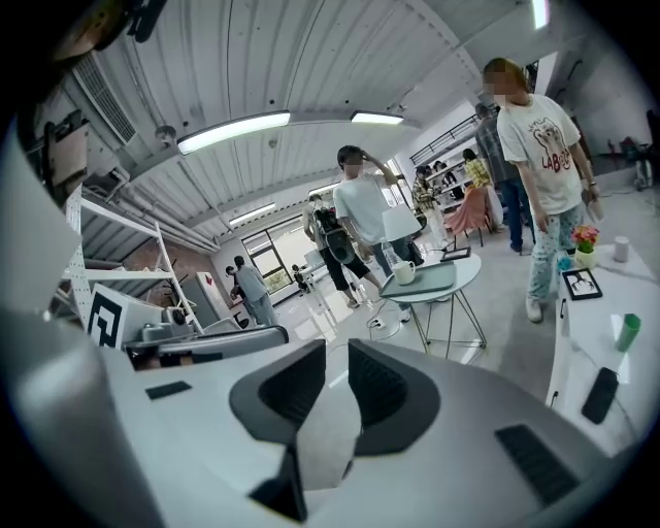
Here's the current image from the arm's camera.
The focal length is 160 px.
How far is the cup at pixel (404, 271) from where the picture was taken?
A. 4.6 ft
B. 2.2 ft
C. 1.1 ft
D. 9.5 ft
B. 2.2 ft
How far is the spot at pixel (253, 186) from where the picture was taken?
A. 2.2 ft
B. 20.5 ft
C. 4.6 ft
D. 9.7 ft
D. 9.7 ft
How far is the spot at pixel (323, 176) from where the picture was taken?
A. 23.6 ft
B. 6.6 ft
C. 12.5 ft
C. 12.5 ft
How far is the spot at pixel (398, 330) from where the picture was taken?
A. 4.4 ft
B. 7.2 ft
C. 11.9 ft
A. 4.4 ft
